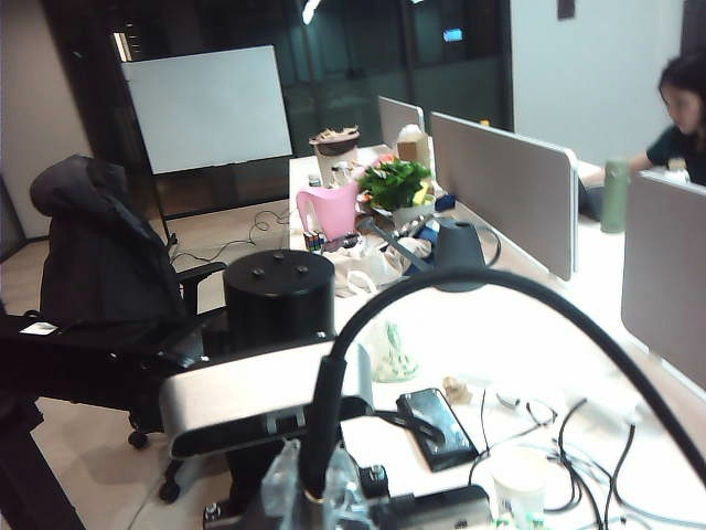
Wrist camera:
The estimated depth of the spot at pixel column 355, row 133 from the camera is 248 cm.
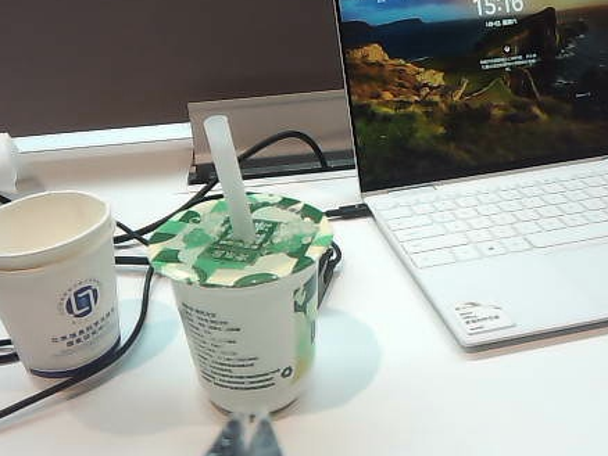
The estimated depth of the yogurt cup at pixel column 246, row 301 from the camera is 29 cm.
